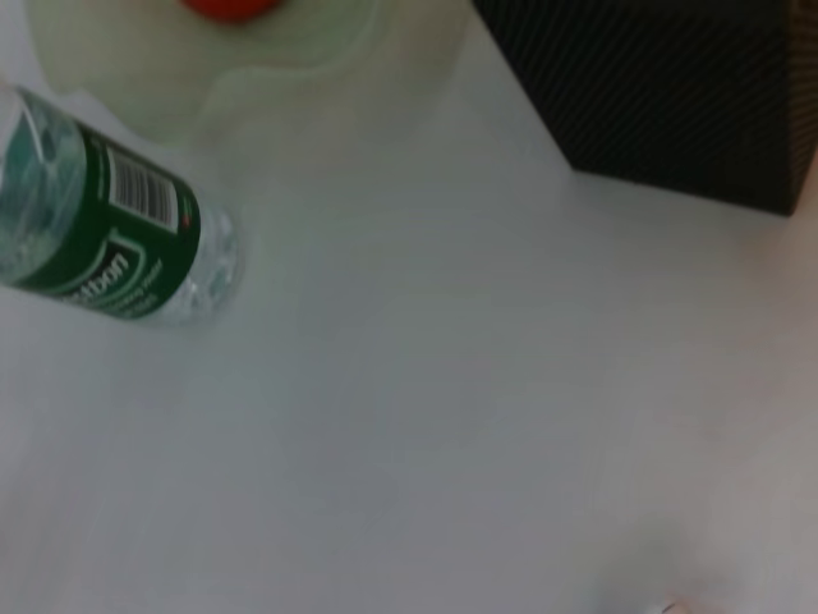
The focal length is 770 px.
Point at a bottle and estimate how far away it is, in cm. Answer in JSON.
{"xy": [106, 233], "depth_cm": 25.5}
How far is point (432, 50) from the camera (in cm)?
29.9
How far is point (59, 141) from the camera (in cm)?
24.0
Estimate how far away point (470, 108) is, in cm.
28.6
